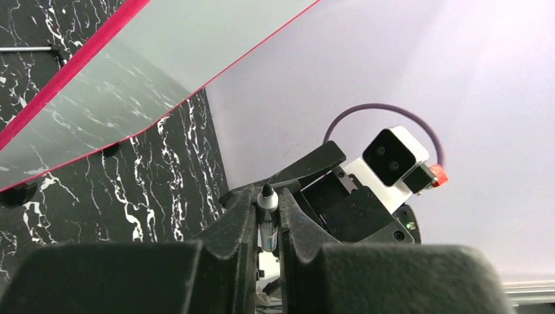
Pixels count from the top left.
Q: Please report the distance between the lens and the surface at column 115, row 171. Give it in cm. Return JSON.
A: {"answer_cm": 45.9}
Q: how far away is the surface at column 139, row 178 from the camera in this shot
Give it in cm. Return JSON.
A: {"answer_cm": 50.6}
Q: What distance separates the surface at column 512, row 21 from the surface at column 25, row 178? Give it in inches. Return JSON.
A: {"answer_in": 36.7}
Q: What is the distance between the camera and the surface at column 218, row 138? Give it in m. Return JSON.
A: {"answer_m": 0.859}
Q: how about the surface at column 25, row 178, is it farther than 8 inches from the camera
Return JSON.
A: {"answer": true}
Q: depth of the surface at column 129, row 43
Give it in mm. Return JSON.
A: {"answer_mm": 165}
